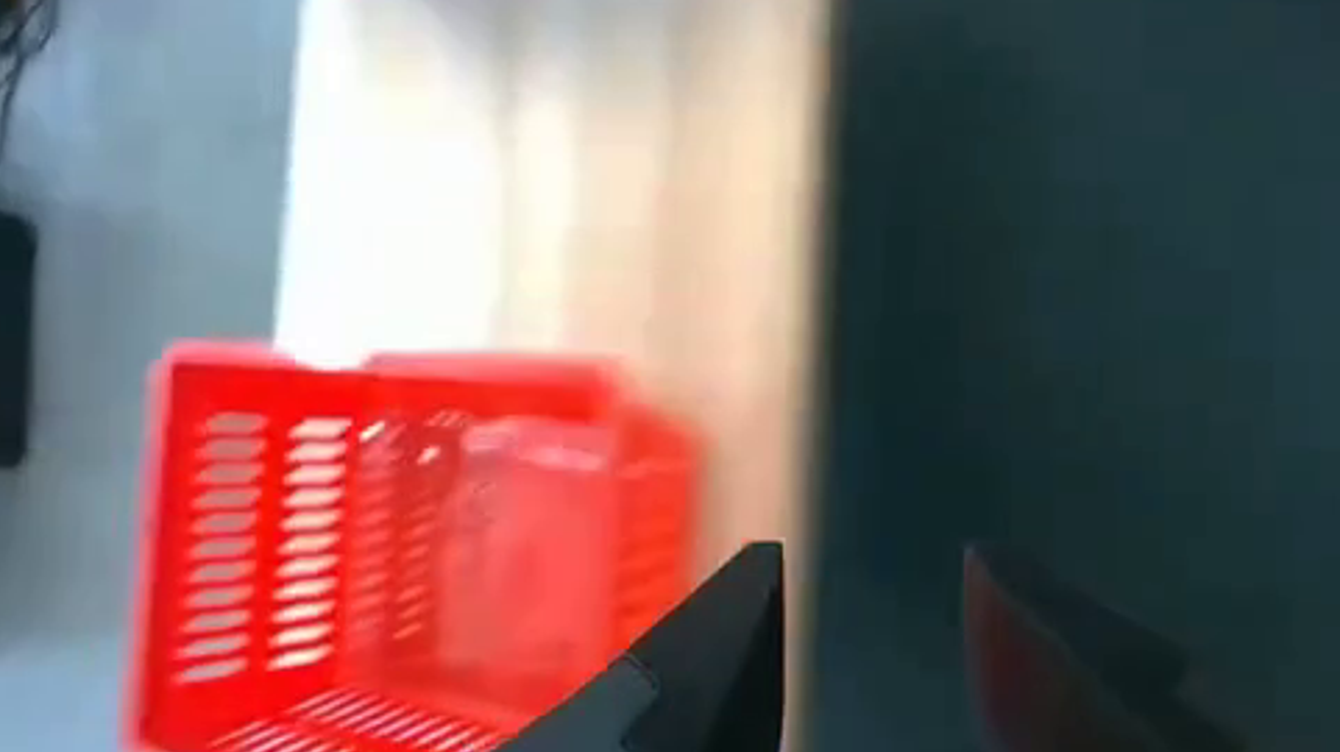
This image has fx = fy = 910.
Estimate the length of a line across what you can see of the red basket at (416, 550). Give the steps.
Physical size ≈ 15.1 cm
Edges: (143, 552), (689, 575)
Size in pixels = √((689 - 143)² + (575 - 552)²) = 546 px
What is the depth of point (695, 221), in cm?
25.2
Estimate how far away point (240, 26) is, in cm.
196.8
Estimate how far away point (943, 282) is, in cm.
37.0
